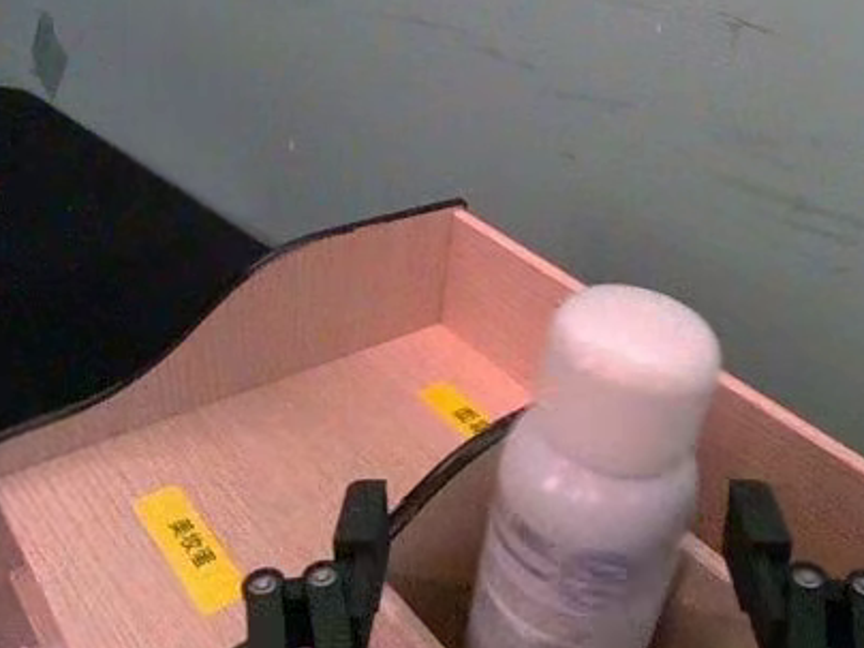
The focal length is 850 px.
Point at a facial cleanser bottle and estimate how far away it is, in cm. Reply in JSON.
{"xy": [593, 475], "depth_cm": 17.0}
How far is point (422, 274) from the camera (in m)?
0.341
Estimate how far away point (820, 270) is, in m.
0.324
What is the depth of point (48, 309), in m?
0.475
